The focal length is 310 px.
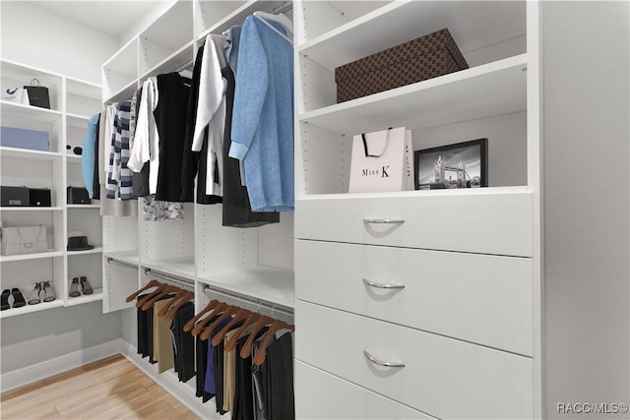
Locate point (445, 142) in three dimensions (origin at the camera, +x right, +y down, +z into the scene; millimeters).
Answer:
(513, -267, 1229)

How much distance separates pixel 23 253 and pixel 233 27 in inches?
88.9

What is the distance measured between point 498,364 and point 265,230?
1.40 metres

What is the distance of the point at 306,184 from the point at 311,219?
0.56 feet

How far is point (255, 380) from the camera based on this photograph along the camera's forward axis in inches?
48.9

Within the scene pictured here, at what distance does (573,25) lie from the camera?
93 centimetres

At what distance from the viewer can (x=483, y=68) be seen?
2.60 feet

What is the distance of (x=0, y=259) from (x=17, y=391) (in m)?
0.99

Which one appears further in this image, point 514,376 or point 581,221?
point 581,221

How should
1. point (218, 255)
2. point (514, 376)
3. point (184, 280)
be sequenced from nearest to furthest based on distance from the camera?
point (514, 376), point (218, 255), point (184, 280)

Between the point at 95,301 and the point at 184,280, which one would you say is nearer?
the point at 184,280

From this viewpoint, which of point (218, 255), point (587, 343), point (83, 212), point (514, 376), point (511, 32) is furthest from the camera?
point (83, 212)

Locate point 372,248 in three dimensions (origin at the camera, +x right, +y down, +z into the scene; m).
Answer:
(0.17, 0.12, 0.95)

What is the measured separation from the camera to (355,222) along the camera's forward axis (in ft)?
3.24

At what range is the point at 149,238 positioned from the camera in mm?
2152

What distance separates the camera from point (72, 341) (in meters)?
2.61

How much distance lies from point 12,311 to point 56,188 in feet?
3.04

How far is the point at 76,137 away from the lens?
2.74m

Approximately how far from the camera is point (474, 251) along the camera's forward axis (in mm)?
766

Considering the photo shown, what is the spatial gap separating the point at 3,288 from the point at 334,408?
2.72 m

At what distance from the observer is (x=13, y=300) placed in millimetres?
2271

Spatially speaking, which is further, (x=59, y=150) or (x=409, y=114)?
(x=59, y=150)

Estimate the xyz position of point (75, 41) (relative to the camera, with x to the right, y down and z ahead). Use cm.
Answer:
(-209, -147, 273)
